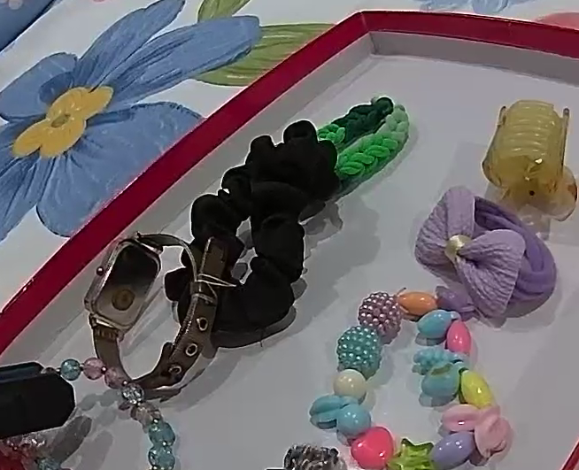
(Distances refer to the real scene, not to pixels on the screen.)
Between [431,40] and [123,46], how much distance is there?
0.794 ft

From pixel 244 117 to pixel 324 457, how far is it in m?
0.186

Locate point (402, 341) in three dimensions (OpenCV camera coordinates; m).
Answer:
(0.034, 0.032, 0.160)

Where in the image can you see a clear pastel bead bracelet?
(162, 446)

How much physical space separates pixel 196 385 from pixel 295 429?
42mm

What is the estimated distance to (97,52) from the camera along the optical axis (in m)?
0.420

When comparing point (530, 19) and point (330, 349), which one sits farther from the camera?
point (530, 19)

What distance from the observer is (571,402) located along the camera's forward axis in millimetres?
128

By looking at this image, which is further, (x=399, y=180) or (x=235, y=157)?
(x=235, y=157)

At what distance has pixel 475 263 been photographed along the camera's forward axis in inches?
6.34

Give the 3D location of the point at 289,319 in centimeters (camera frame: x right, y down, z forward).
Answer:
(0.0, 2.9, 18.6)

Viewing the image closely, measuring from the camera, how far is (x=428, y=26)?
280 mm

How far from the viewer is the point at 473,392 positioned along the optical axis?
0.136m

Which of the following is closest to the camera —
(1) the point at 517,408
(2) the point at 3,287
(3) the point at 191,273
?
(1) the point at 517,408

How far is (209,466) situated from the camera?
0.503ft

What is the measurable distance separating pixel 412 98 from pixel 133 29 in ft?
0.872

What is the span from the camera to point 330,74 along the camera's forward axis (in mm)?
297

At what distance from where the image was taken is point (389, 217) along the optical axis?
206mm
